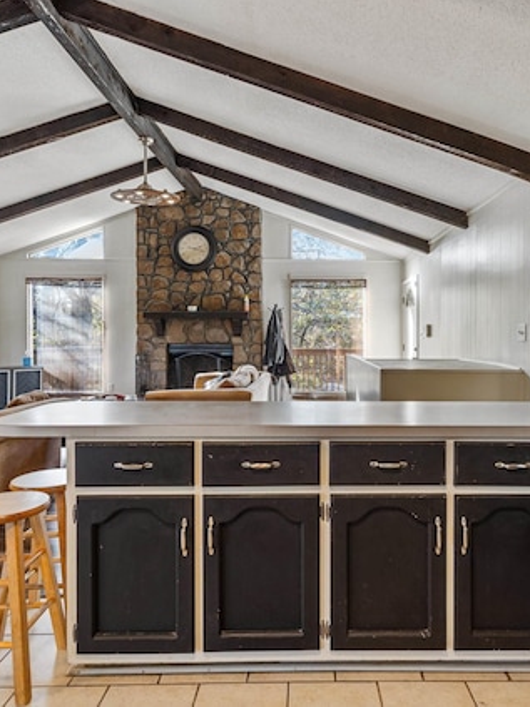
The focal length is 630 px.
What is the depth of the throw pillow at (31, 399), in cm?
441.0
